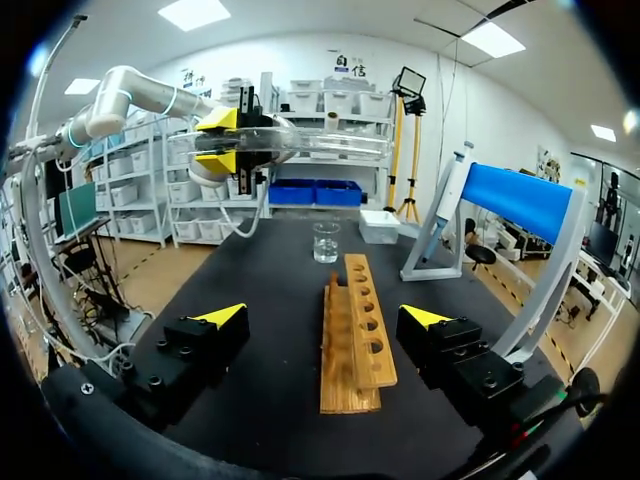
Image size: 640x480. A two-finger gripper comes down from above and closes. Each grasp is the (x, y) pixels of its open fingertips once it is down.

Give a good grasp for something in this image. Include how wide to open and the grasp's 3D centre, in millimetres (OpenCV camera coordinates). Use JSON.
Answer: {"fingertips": [[330, 300], [390, 313]], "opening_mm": 86, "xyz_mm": [49, 100, 276]}

